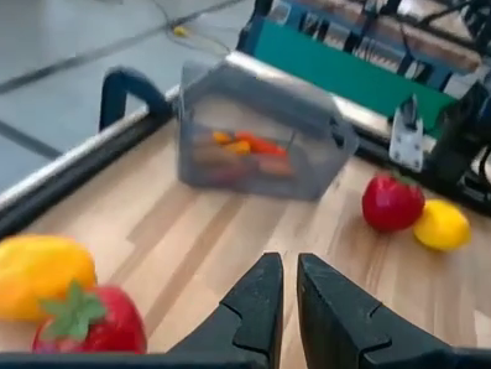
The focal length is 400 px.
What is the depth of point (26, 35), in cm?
239.9
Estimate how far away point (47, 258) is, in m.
0.259
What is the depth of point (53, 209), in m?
0.356
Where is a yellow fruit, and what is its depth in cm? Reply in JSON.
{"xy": [21, 274], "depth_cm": 24.7}
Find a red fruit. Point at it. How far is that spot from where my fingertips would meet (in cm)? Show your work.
Where the fingertips would meet: pixel (293, 274), depth ≈ 11.0 cm
Red fruit: pixel (392, 201), depth ≈ 43.8 cm
Forward = object depth - fingertip depth = 43.8 - 11.0 = 32.8 cm
Right of the fingertips ≈ 14.0 cm
Down from the fingertips ≈ -2.2 cm
Distance = √(forward² + right² + down²) = √(32.8² + 14.0² + (-2.2)²) = 35.7 cm
